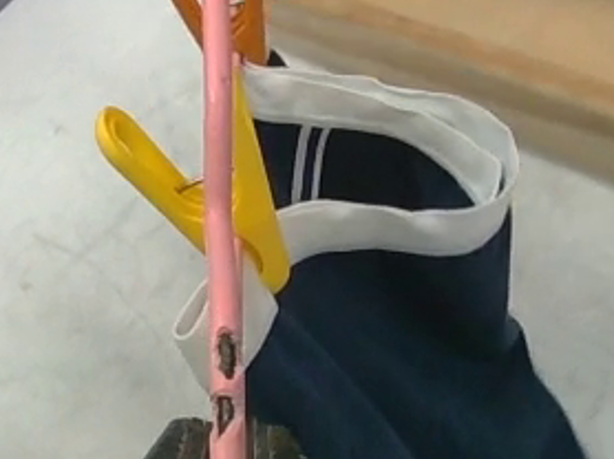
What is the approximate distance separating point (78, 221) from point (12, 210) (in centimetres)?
6.5

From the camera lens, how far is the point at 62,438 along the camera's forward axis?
46.5cm

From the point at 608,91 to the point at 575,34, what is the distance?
0.102 m

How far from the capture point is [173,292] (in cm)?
49.9

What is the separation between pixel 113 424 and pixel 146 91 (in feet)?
0.843

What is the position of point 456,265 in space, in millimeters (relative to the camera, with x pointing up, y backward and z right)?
(-11, -254, 42)

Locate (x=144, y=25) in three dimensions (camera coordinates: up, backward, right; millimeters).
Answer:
(153, -664, -123)

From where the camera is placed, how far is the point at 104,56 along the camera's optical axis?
0.660 meters

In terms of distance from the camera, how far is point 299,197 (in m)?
0.246

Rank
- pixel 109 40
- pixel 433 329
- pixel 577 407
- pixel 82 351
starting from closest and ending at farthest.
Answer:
pixel 433 329
pixel 577 407
pixel 82 351
pixel 109 40

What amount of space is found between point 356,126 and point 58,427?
0.304m

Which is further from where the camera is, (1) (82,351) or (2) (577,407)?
(1) (82,351)

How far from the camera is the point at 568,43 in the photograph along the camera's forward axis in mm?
500

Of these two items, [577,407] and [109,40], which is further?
[109,40]

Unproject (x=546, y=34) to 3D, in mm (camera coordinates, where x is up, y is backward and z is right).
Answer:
(107, -508, 132)

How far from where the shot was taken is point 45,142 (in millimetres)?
625

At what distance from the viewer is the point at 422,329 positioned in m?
0.270

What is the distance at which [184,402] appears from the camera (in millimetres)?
451

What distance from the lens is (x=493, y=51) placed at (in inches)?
17.69

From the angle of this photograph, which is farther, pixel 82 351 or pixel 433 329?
pixel 82 351

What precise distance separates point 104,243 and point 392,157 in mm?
326

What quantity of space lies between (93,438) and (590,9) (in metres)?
0.361

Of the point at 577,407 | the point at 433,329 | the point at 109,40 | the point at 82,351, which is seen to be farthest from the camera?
the point at 109,40
